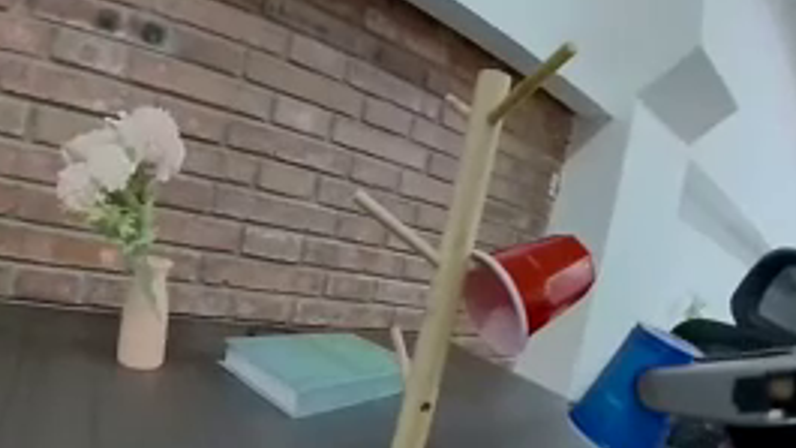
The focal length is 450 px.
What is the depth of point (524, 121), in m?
1.13
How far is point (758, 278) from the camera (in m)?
0.65
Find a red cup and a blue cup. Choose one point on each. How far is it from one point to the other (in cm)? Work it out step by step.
Red cup: pixel (521, 287), depth ~ 26.7 cm
Blue cup: pixel (608, 410), depth ~ 25.6 cm
Difference across the image ~ 9.3 cm
Depth difference = 26.7 - 25.6 = 1.1 cm
Distance = sqrt(difference across the image**2 + depth difference**2) = sqrt(9.3**2 + 1.1**2) = 9.4 cm
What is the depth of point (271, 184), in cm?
78.4
